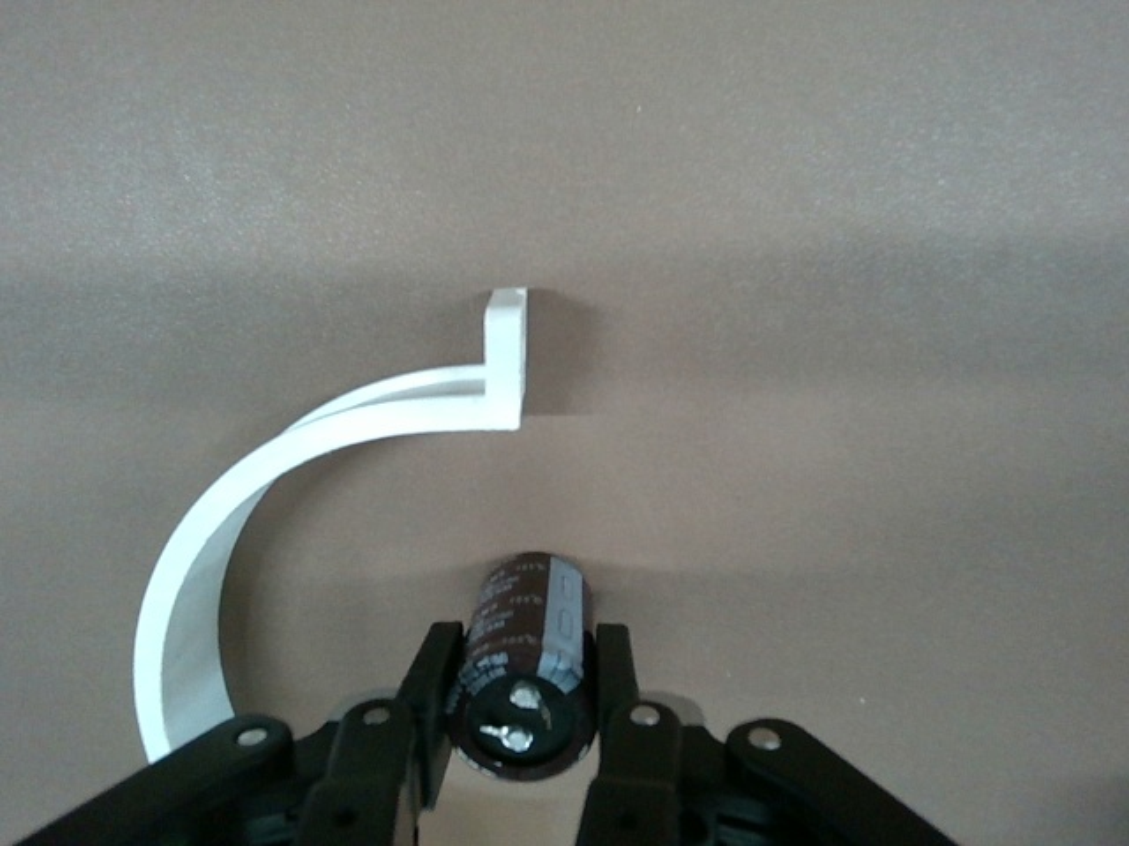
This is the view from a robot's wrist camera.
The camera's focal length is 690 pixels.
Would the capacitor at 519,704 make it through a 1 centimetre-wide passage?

No.

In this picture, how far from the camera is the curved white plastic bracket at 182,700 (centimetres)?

16

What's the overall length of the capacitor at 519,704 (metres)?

0.05

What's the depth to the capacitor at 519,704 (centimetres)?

13

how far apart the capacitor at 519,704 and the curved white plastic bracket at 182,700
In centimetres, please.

9

